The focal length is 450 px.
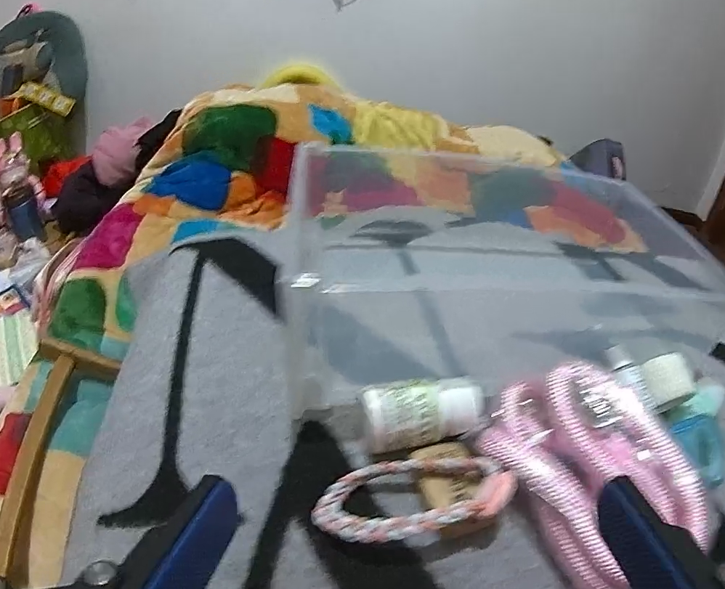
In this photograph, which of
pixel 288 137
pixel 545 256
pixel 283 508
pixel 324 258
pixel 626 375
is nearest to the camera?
pixel 283 508

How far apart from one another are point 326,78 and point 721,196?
82.12 inches

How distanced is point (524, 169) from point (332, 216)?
0.468ft

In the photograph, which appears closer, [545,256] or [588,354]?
[588,354]

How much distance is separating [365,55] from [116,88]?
0.975 m

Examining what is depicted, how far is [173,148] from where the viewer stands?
2.237ft

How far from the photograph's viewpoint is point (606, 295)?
0.588 feet

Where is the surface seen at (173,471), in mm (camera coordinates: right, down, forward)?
(-83, 72, 169)

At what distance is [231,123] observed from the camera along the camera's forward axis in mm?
679

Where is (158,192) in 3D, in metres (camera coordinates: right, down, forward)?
(-0.312, -0.162, 0.619)

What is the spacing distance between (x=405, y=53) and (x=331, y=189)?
59.48 inches

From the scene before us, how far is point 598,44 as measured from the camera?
4.873 ft

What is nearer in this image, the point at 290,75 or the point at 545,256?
the point at 545,256

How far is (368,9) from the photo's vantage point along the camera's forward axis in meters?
1.416

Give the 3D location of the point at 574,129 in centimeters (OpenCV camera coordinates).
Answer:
(91.9, -77.3, 175.1)

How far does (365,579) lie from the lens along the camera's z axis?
0.138m

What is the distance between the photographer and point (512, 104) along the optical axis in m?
1.682

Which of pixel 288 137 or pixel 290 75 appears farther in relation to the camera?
pixel 290 75

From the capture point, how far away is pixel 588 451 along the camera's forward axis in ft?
0.518

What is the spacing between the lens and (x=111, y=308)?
0.445 metres

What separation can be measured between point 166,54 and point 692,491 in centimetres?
185.6

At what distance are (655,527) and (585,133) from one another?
209.1cm

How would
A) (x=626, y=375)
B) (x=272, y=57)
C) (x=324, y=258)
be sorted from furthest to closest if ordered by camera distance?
(x=272, y=57) > (x=324, y=258) > (x=626, y=375)
